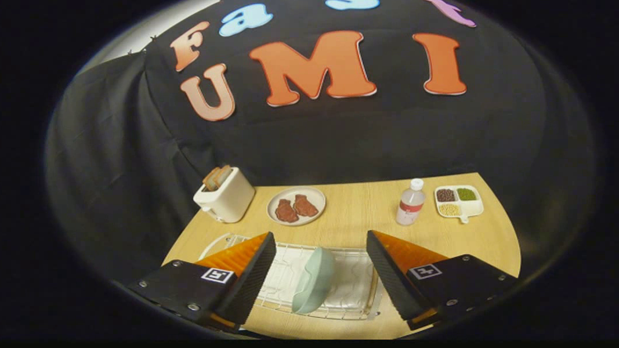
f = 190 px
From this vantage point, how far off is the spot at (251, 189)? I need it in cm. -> 67.8cm.
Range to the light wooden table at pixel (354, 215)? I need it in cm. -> 53.3cm.
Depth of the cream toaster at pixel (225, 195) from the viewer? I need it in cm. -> 54.4cm.
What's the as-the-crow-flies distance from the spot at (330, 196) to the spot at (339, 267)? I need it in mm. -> 274mm.
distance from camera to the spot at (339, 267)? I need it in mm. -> 399mm.
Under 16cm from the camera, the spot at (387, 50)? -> No.
